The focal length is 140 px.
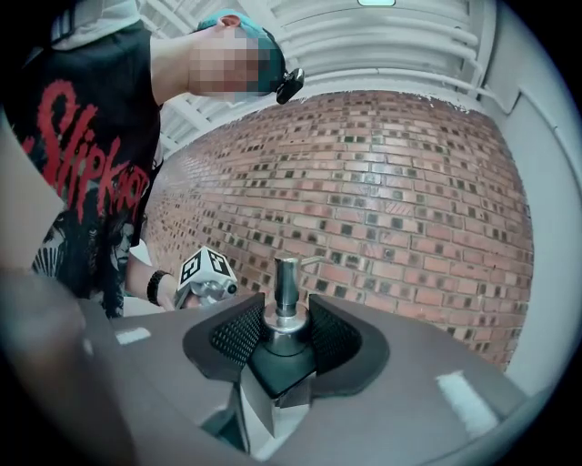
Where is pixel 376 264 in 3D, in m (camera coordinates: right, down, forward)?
(0.322, 0.136, 0.450)

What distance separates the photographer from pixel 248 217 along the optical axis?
0.758m

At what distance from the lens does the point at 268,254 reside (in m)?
0.645

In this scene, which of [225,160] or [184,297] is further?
[225,160]

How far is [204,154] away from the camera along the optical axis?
133.7 cm

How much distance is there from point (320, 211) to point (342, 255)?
0.210m

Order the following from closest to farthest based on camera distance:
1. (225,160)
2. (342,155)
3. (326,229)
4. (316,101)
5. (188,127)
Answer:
1. (326,229)
2. (342,155)
3. (316,101)
4. (225,160)
5. (188,127)

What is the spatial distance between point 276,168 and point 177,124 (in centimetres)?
306.3

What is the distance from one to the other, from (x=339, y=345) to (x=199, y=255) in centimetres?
24.5

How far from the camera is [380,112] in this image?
586mm

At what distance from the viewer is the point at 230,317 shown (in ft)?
0.227

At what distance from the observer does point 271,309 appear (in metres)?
0.101

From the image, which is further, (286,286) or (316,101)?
(316,101)

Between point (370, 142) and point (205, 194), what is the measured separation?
1222 mm

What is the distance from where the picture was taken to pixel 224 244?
0.789 metres

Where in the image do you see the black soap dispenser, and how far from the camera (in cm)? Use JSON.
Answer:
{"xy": [286, 314], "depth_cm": 9.5}

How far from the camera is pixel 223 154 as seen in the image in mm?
1113

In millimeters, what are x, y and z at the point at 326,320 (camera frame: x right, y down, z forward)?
(25, 64, 83)
